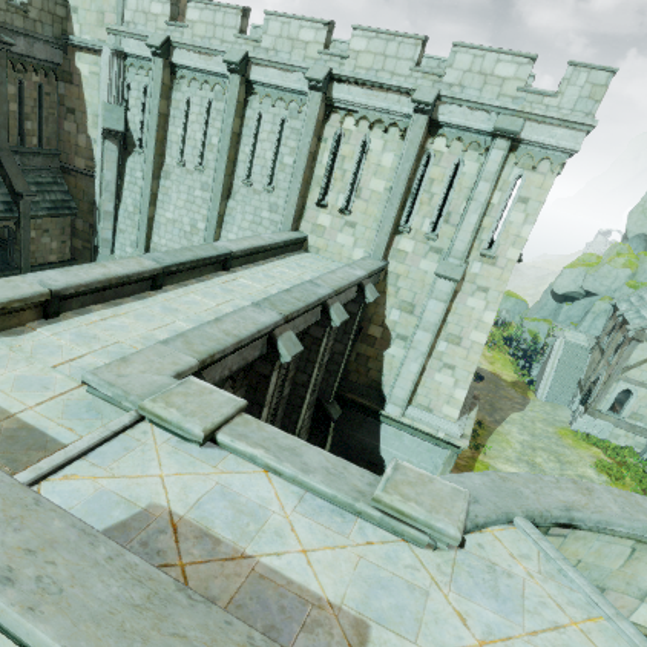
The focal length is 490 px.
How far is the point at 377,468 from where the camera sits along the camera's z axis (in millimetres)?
19957

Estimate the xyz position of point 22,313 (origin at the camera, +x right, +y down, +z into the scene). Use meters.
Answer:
(-5.19, -0.16, 7.97)

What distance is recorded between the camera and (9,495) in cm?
245

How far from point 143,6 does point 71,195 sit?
8.35 m

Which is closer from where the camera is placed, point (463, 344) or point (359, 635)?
point (359, 635)

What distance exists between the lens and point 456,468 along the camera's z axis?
84.6ft

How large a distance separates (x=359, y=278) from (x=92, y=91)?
14950 mm

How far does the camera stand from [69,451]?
15.9 ft

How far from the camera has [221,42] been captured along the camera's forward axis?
742 inches

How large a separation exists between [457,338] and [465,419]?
3.60m

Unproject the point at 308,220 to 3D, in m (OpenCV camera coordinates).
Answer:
(-0.67, -3.78, 19.39)

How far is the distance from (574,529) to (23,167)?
23.4 metres

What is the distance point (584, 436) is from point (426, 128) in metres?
25.9

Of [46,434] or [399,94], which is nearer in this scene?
[46,434]

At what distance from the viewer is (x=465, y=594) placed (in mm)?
4755

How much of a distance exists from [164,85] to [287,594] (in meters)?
20.4

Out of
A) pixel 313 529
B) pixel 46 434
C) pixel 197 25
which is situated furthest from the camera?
pixel 197 25

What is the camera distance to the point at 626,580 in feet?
23.4

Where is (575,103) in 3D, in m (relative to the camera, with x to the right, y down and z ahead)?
(6.93, -5.99, 15.79)

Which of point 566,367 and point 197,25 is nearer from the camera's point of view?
point 197,25

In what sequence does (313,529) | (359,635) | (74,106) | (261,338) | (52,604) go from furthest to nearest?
1. (74,106)
2. (261,338)
3. (313,529)
4. (359,635)
5. (52,604)

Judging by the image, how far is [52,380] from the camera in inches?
265

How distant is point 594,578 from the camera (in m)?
7.16
